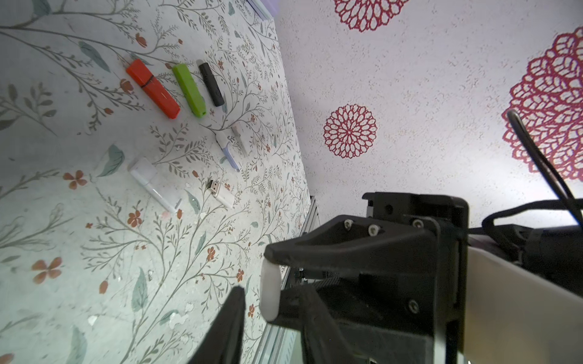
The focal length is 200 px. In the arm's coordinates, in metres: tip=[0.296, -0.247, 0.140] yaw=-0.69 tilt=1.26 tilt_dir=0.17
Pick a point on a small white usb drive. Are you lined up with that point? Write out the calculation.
Small white usb drive: at (270, 293)
Where the gripper would land if lowered straight down: (264, 294)
Offset right in the image ≈ 0.003 m
Offset up in the image ≈ 0.000 m
Image right, in the arm's axes = (cos(yaw), sin(yaw)) = (cos(-0.69), sin(-0.69)) = (0.771, -0.637)
Image up, in the arm's axes = (-sin(yaw), cos(yaw)) = (0.637, 0.771)
Move = offset right · image right + offset up · image up = 0.003 · (0.771, -0.637) + 0.000 · (0.637, 0.771) = (0.002, -0.002) m
New position = tip + move = (0.296, -0.247) + (0.002, -0.002) = (0.298, -0.249) m
Distance to move = √(0.002² + (-0.002)²) = 0.003 m
Lined up (within 0.02 m)? 0.003 < 0.02, so yes
